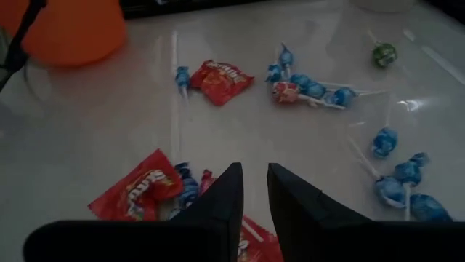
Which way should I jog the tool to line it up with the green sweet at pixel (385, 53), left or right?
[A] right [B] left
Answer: [A]
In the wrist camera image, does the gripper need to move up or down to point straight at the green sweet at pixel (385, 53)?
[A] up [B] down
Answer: [A]
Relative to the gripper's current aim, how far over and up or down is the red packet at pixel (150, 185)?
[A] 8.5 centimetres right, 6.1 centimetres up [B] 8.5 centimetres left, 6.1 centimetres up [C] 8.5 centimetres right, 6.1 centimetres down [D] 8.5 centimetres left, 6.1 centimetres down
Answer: [D]
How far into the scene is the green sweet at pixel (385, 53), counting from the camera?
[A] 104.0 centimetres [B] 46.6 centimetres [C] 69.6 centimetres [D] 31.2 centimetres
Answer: [D]
